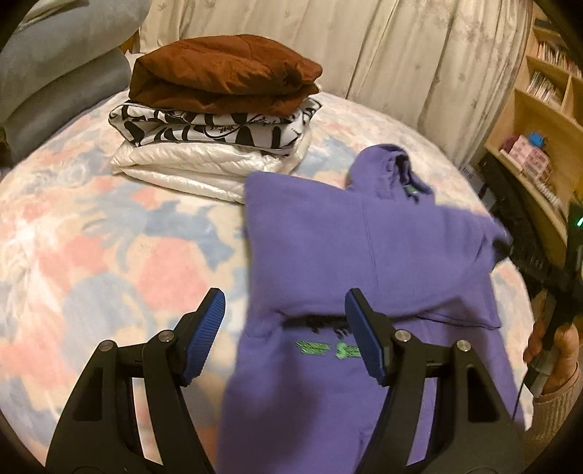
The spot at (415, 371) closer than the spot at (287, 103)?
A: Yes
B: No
A: Yes
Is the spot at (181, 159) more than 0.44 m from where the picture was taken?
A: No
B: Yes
A: No
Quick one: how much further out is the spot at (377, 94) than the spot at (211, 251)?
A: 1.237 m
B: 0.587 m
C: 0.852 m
C: 0.852 m
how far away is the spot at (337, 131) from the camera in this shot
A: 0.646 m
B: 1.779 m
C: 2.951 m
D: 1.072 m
A: 0.646 m
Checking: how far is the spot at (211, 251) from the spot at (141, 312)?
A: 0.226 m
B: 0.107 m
B: 0.107 m
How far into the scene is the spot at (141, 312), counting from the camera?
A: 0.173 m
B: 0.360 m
A: 0.173 m
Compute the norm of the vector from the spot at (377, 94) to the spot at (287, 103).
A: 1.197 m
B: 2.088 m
A: 1.197 m
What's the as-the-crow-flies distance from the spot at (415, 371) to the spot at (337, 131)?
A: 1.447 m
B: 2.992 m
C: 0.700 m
C: 0.700 m
